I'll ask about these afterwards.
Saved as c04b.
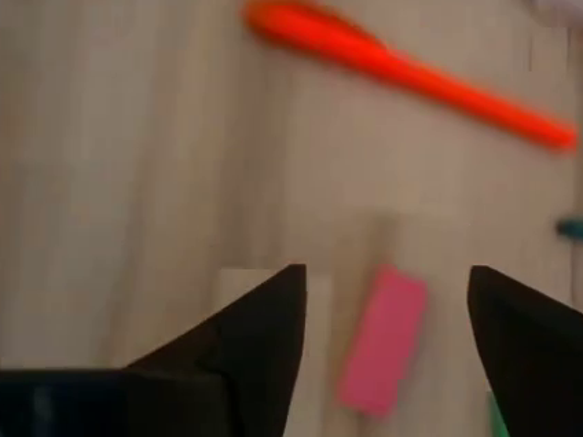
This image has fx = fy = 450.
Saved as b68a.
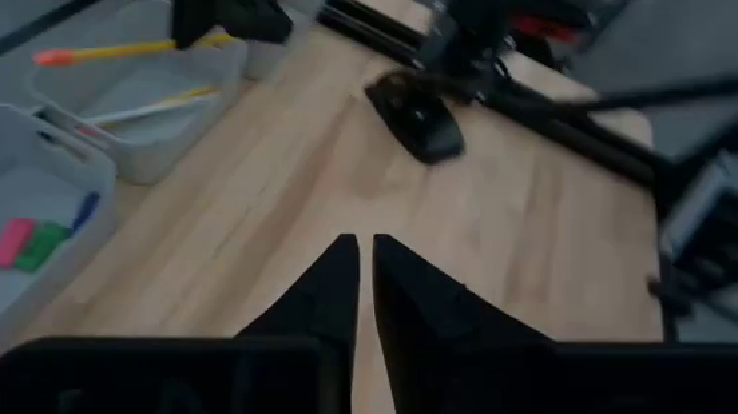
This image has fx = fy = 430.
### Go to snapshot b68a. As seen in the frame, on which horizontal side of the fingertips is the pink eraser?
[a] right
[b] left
b

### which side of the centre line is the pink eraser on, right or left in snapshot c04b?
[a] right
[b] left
a

